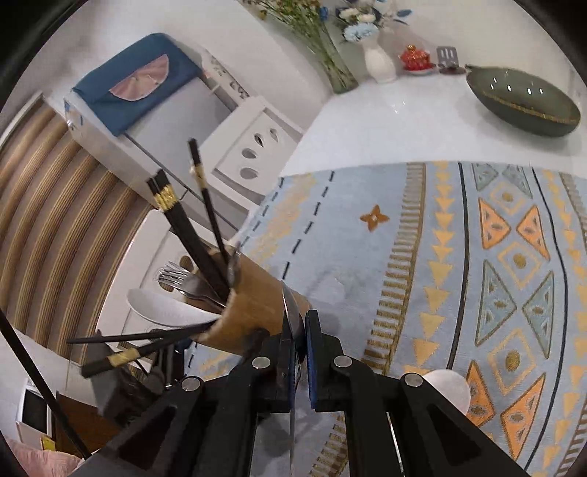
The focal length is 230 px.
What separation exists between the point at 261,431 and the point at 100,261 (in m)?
1.52

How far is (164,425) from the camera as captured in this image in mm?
48

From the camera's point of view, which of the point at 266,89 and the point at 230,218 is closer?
the point at 266,89

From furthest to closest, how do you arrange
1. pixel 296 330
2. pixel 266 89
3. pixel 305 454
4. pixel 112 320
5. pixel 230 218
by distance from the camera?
1. pixel 230 218
2. pixel 266 89
3. pixel 112 320
4. pixel 305 454
5. pixel 296 330

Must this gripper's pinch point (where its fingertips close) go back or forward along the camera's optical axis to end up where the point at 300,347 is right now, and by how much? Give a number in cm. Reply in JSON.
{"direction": "back", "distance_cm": 2.9}

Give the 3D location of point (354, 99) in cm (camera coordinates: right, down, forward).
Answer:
(18.5, -49.5, 55.4)

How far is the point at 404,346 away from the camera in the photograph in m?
0.19

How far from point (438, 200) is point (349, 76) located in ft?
2.14

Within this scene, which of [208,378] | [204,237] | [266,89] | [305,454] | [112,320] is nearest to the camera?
[305,454]

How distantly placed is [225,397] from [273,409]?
1.8 cm

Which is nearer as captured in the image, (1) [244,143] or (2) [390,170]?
(2) [390,170]

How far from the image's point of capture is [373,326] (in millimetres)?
221

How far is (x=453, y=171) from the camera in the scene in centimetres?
25.8

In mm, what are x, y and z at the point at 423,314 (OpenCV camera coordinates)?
(129, 55, 196)

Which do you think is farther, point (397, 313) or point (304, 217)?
point (304, 217)

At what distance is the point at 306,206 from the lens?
15.52 inches

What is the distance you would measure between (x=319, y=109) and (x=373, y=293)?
27.66 inches

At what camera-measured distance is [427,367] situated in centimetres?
16.8

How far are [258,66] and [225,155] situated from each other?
0.40 metres

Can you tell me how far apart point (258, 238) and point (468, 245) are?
33.8 cm

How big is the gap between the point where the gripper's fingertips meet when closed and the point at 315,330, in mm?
33

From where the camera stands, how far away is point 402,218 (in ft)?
0.90

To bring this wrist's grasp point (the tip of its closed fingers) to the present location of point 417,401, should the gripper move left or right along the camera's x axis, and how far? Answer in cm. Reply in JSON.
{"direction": "right", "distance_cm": 3.7}

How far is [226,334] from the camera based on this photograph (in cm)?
17.7

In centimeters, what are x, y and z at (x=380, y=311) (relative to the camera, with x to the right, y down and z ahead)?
(9.1, 5.5, 22.4)

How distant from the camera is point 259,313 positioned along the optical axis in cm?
19.2

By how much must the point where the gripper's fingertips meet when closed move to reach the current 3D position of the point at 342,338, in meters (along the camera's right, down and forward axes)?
(0.050, 0.050, 0.104)
